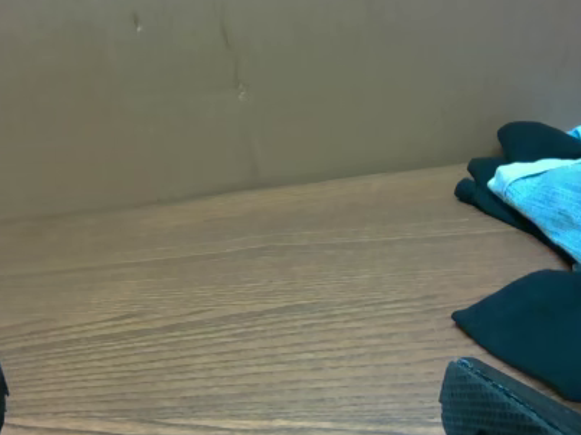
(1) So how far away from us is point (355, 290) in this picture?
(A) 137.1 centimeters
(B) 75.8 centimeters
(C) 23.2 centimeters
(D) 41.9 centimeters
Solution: D
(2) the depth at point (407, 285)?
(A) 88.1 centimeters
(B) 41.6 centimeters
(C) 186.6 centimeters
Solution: B
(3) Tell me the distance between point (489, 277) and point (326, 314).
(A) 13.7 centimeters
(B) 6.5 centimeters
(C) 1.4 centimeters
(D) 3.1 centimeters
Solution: A
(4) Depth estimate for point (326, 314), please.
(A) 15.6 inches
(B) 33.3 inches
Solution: A
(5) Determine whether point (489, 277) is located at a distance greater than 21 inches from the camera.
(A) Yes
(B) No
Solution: B
